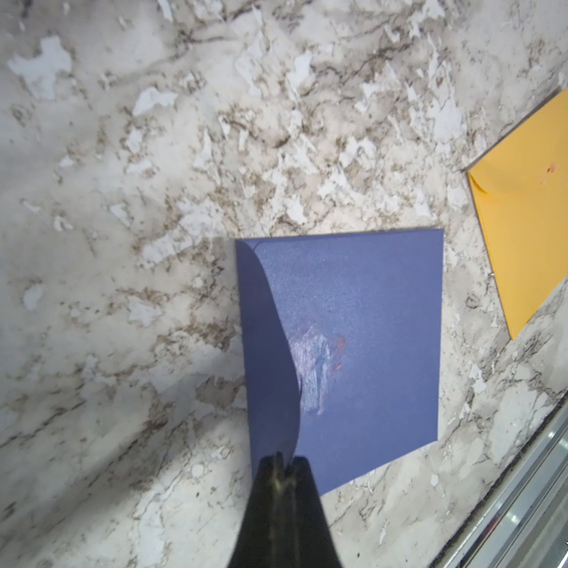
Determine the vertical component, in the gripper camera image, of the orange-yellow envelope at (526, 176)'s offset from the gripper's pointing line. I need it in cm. up by 5.9
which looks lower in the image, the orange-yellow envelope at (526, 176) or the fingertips the fingertips
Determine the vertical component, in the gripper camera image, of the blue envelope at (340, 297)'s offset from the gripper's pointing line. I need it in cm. up by 2.4
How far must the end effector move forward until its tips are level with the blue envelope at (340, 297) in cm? 5.8
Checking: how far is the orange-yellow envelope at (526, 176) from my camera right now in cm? 19.2
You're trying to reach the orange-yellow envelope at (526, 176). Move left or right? right
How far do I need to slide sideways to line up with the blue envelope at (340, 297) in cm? right by 2.7
